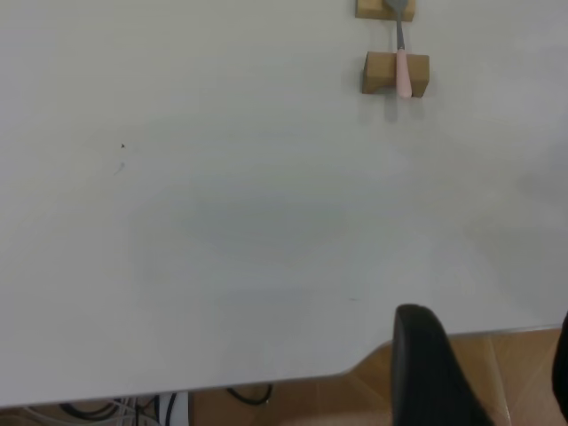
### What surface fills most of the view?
a plain white tabletop

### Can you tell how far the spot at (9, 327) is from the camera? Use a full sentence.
The camera is separated from the spot at (9, 327) by 46.9 centimeters.

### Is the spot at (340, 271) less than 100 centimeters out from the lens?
yes

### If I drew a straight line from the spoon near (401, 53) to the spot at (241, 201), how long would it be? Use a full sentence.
A string stretched from the spoon near (401, 53) to the spot at (241, 201) would measure 21.6 centimeters.

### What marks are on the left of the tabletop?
a few small dark specks

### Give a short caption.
Utensil resting on two wooden blocks

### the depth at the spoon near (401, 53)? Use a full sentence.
Looking through the camera, the spoon near (401, 53) is about 54.0 centimeters away.

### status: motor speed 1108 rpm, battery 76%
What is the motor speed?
The motor speed is 1108 rpm.

